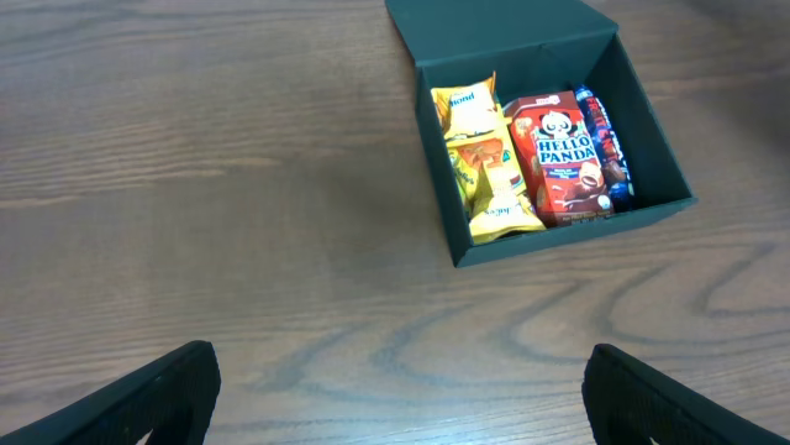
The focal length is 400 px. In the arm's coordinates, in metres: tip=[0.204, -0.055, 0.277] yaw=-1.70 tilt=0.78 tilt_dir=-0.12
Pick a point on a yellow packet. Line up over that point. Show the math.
Yellow packet: at (470, 118)
Spot straight below the gripper: (397, 359)
Error right in the picture ≈ 0.066 m
Error up in the picture ≈ 0.214 m
Picture right, in the arm's axes = (cos(yaw), sin(yaw)) = (cos(-1.70), sin(-1.70)) = (-0.129, -0.992)
Picture up, in the arm's axes = (-sin(yaw), cos(yaw)) = (0.992, -0.129)
Move = error right × picture right + error up × picture up = 0.066 × (-0.129, -0.992) + 0.214 × (0.992, -0.129) = (0.204, -0.093) m
Goal = tip + move = (0.204, -0.055) + (0.204, -0.093) = (0.408, -0.148) m
Length of the move = √(0.204² + (-0.093)²) = 0.224 m
Lined up before the move (within 0.02 m)? 0.224 ≥ 0.02, so no
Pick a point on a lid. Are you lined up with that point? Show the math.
Lid: at (451, 29)
Spot straight below the gripper: (397, 359)
Error right in the picture ≈ 0.050 m
Error up in the picture ≈ 0.318 m
Picture right, in the arm's axes = (cos(yaw), sin(yaw)) = (cos(-1.70), sin(-1.70)) = (-0.129, -0.992)
Picture up, in the arm's axes = (-sin(yaw), cos(yaw)) = (0.992, -0.129)
Move = error right × picture right + error up × picture up = 0.050 × (-0.129, -0.992) + 0.318 × (0.992, -0.129) = (0.309, -0.091) m
Goal = tip + move = (0.204, -0.055) + (0.309, -0.091) = (0.513, -0.146) m
Length of the move = √(0.309² + (-0.091)²) = 0.322 m
Lined up (within 0.02 m)? 0.322 ≥ 0.02, so no
